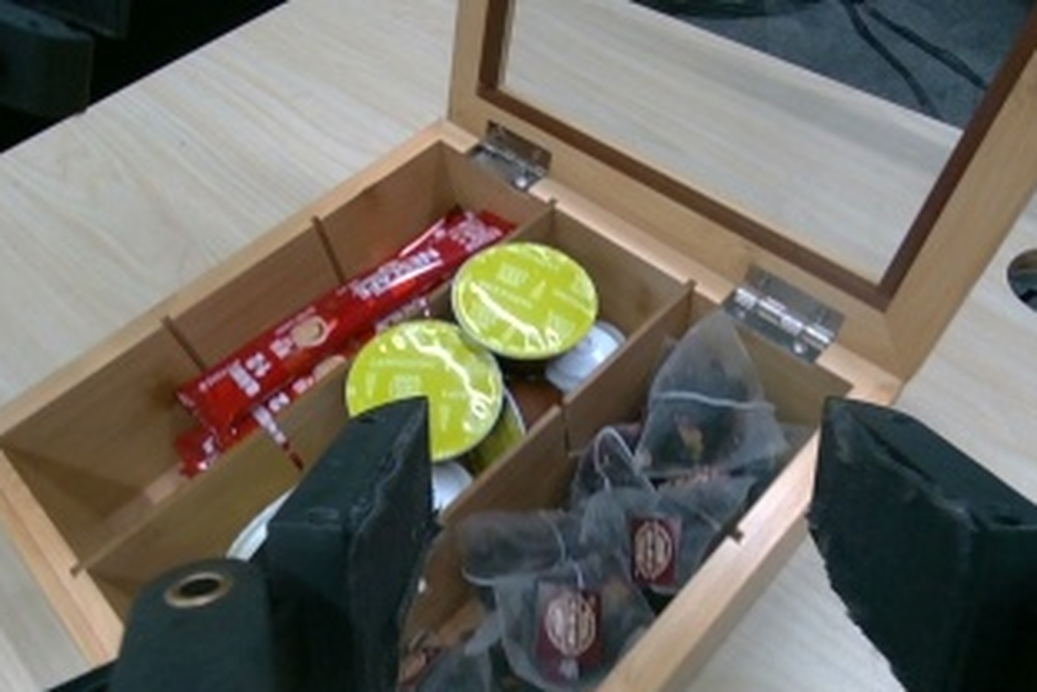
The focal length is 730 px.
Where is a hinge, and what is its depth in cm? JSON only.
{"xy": [779, 311], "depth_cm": 25.4}
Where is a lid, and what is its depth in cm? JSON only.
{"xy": [417, 360], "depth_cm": 25.4}
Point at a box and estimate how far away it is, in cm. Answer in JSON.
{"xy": [71, 460], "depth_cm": 27.1}
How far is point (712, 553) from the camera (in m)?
0.207
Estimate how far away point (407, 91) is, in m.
0.469
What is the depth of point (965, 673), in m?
0.071
